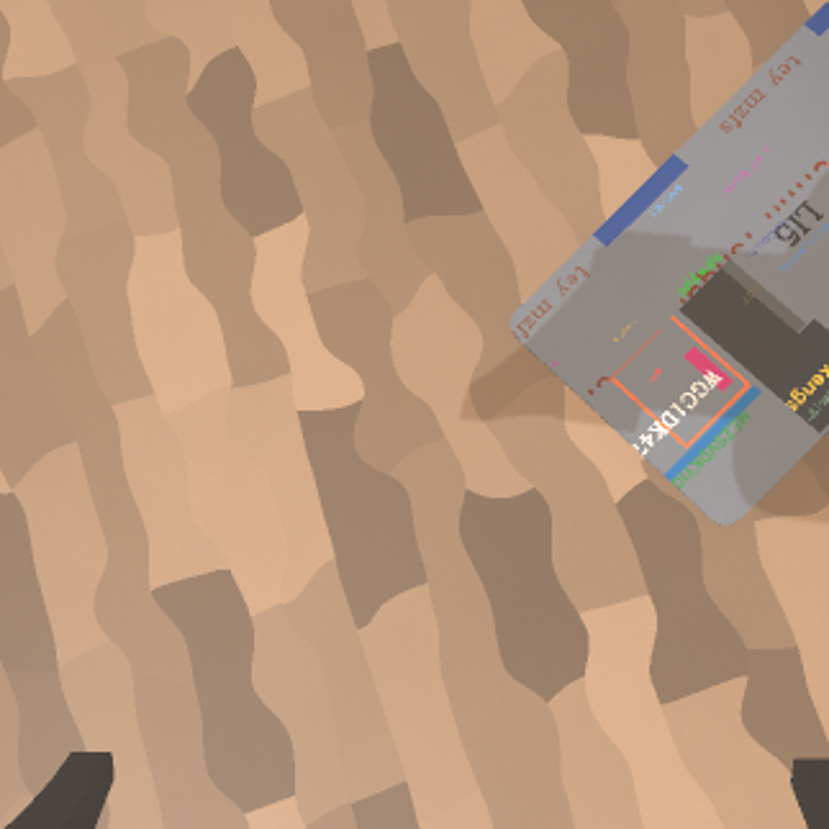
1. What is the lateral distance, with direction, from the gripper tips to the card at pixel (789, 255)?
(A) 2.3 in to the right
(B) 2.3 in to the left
A
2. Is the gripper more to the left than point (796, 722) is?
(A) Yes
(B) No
A
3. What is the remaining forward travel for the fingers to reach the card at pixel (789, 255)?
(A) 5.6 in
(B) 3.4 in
B
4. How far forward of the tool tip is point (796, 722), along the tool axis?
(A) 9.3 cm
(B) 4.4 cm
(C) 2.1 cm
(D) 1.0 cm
B
